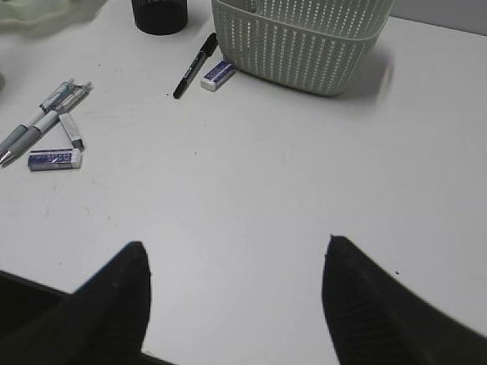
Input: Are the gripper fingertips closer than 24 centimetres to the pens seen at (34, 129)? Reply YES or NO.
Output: NO
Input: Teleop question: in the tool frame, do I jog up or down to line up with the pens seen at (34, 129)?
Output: down
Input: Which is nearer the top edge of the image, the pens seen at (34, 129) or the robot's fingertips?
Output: the pens seen at (34, 129)
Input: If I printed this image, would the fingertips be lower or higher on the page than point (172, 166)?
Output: lower
